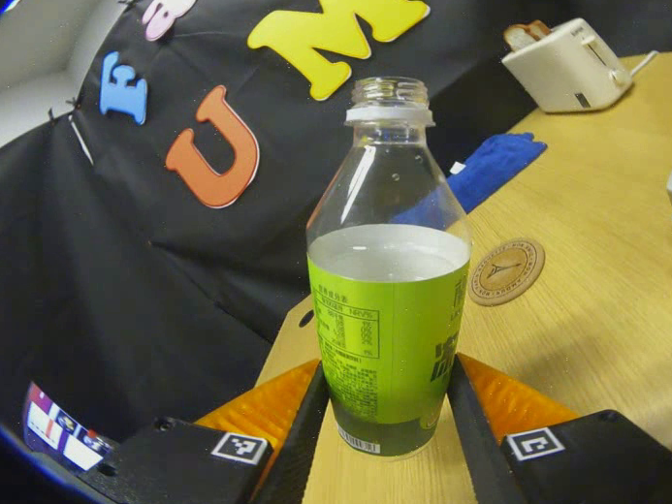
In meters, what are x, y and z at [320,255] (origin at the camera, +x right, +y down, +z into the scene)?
(-0.005, 0.001, 0.097)

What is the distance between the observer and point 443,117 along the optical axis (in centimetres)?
51.1

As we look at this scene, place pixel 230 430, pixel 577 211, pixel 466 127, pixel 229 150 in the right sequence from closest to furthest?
pixel 230 430 < pixel 577 211 < pixel 466 127 < pixel 229 150

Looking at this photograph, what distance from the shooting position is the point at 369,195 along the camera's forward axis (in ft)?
0.303

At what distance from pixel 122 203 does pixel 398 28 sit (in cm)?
88.8

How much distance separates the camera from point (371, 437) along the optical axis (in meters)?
0.113

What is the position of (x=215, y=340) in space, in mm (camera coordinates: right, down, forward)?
(-343, 281, 793)

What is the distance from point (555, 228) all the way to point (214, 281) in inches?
32.34

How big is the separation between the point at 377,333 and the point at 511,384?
0.061 meters

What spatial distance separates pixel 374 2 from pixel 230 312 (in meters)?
0.946

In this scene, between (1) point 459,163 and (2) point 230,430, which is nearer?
(2) point 230,430

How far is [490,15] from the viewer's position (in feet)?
1.220

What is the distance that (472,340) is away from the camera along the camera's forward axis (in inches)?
9.19

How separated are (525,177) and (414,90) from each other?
14.66 inches

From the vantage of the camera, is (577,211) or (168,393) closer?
(577,211)

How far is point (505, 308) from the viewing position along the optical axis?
0.230m

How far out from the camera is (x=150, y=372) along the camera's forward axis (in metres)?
0.685

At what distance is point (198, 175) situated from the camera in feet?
2.315

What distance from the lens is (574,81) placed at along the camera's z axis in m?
0.278

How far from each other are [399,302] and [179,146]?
0.797 meters

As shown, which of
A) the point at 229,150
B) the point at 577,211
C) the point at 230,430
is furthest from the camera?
the point at 229,150

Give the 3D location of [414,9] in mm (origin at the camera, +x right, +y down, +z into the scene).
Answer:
(126, -528, 403)
